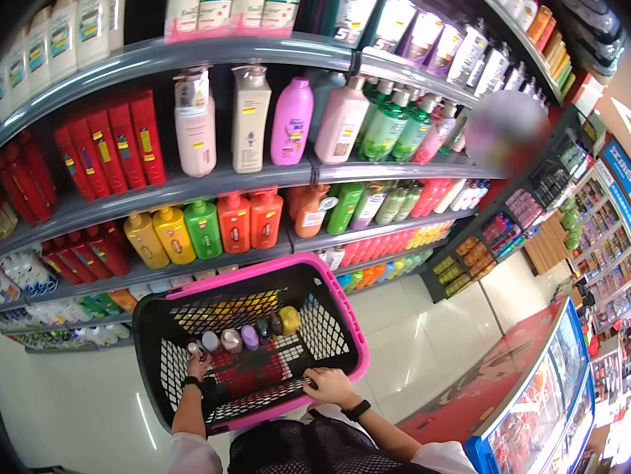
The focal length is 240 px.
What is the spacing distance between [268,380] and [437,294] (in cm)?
147.0

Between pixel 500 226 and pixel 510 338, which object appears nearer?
pixel 500 226

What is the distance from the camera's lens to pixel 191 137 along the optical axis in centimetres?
37.1

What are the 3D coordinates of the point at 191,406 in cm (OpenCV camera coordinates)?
(-28.9, 38.2, 39.8)

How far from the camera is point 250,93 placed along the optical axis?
34.2cm

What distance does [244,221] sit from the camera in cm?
64.1

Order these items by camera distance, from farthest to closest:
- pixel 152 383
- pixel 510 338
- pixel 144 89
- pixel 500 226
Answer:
1. pixel 510 338
2. pixel 500 226
3. pixel 152 383
4. pixel 144 89

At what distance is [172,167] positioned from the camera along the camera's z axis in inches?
18.15

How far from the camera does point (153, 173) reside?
0.398m

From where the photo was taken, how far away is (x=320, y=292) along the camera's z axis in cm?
71.8

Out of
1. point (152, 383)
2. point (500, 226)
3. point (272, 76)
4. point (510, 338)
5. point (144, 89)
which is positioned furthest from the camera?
point (510, 338)

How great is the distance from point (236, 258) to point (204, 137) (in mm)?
499

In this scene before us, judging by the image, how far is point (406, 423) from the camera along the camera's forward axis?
3.350ft

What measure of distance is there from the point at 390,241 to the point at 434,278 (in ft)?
2.748

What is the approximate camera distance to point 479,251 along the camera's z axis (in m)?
1.302

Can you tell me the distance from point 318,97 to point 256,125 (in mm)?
203

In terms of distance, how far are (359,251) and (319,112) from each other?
2.449ft

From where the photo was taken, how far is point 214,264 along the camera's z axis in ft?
2.605

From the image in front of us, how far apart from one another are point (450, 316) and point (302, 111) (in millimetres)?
1795

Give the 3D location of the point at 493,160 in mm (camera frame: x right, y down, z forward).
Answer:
(1088, -485, 1134)

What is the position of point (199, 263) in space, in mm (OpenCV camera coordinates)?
(-396, 88, 759)

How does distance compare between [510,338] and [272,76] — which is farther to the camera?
[510,338]
